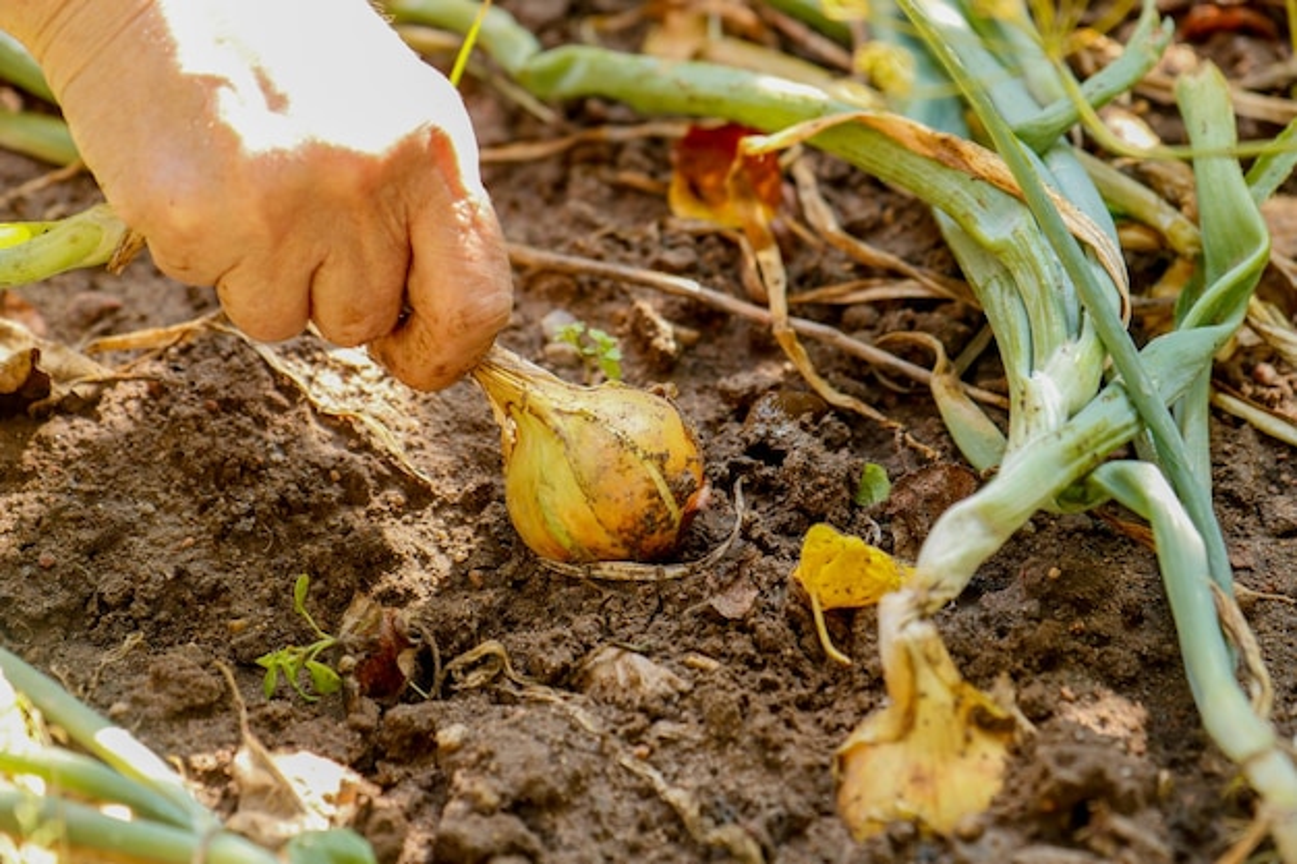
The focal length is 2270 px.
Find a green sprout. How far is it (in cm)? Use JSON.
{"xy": [301, 655], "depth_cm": 64.2}
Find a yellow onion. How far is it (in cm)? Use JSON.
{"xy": [591, 465], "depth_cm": 65.0}
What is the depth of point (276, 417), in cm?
72.0
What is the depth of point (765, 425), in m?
0.714
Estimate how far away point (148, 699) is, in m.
0.629
